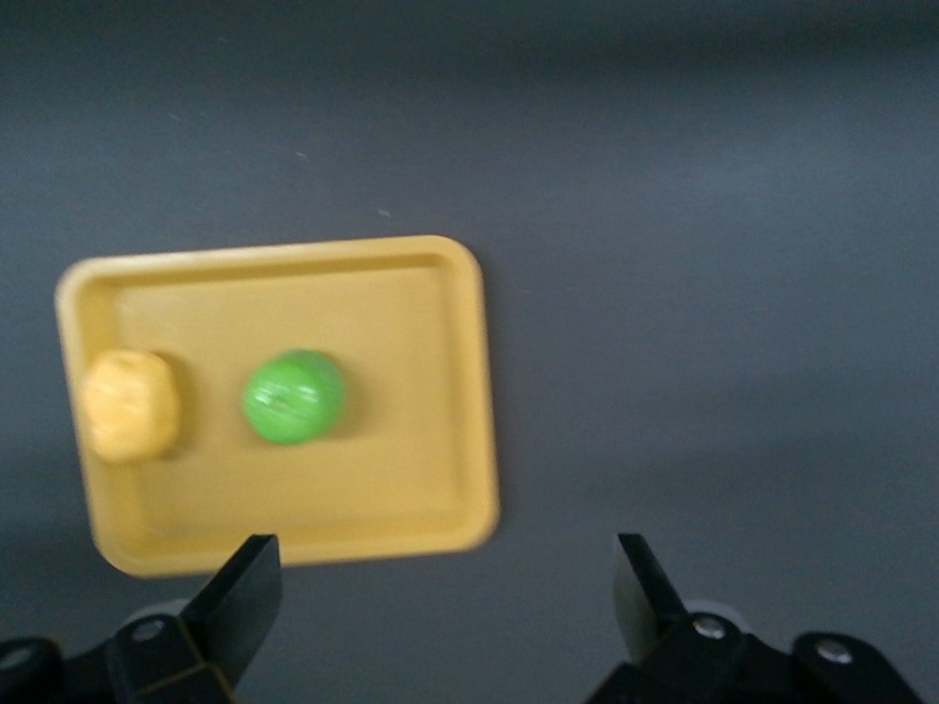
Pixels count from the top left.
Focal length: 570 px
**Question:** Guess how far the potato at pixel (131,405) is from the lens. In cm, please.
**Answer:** Its depth is about 44.0 cm.

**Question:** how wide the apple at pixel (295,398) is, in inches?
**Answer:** My estimate is 3.1 in.

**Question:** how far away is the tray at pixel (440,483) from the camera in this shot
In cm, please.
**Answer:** 50.4 cm, roughly.

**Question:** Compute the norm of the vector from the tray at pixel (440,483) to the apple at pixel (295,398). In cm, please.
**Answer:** Roughly 15.2 cm.

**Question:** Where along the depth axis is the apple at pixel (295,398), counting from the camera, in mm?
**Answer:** Close to 431 mm.

